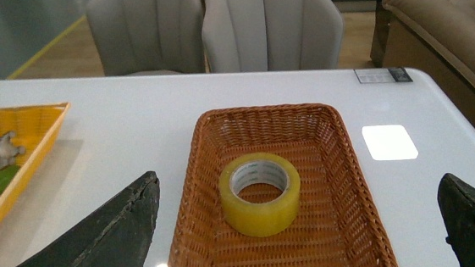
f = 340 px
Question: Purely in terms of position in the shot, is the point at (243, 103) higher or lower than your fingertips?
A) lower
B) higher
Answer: B

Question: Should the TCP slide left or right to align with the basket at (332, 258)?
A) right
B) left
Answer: A

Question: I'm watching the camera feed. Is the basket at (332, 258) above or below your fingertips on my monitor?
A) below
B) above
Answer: A

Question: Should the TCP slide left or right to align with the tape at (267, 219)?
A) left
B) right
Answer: A

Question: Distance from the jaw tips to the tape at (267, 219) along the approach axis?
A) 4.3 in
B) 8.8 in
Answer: B

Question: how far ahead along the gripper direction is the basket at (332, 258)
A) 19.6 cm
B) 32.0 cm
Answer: A

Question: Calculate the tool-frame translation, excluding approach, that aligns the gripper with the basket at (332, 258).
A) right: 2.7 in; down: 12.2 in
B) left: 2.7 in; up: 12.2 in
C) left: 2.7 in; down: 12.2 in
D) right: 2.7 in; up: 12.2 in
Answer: A

